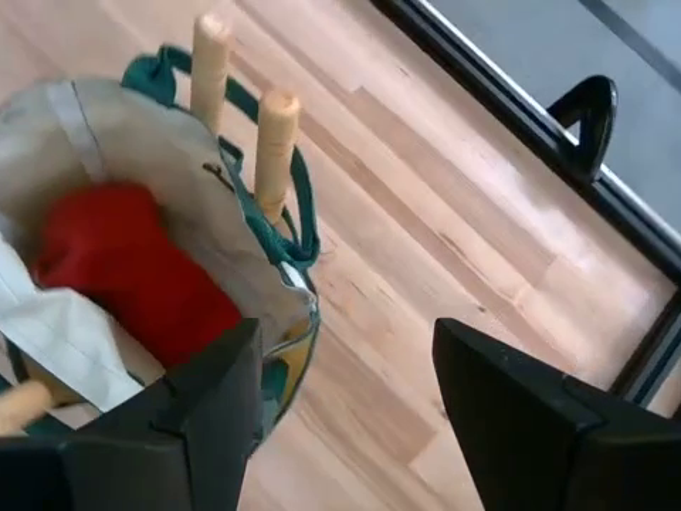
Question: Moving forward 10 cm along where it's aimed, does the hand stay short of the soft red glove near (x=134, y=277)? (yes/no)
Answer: Yes.

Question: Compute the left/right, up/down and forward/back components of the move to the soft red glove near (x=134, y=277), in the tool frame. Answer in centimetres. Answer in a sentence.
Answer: It's 11.7 cm left, 5.2 cm down and 15.4 cm forward in the gripper's frame.

